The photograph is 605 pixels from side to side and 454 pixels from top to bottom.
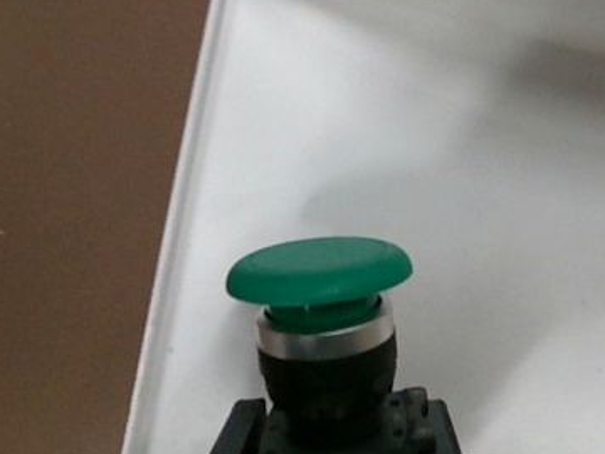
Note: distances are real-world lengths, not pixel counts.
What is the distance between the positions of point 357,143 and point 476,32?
0.203ft

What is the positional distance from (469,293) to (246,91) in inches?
4.33

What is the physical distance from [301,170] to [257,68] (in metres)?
0.04

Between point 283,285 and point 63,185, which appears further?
point 63,185

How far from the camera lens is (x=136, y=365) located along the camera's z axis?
266 mm

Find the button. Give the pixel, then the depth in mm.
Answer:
[320,325], 134 mm

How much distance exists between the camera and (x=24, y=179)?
257mm

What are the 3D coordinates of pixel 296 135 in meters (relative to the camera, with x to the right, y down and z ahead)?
(-0.002, -0.033, 0.233)

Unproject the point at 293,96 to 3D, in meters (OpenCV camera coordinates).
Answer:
(-0.003, -0.046, 0.231)

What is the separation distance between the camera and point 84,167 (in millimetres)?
255

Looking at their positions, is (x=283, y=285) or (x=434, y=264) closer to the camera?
(x=283, y=285)

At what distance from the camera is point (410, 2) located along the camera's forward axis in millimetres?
229

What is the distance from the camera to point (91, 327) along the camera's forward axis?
26.5 cm

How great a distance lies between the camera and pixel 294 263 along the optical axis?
0.14 m

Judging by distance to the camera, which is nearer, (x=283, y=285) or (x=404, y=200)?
(x=283, y=285)

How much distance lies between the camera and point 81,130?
253 mm

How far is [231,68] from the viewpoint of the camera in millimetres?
231

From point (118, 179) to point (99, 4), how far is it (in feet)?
0.21
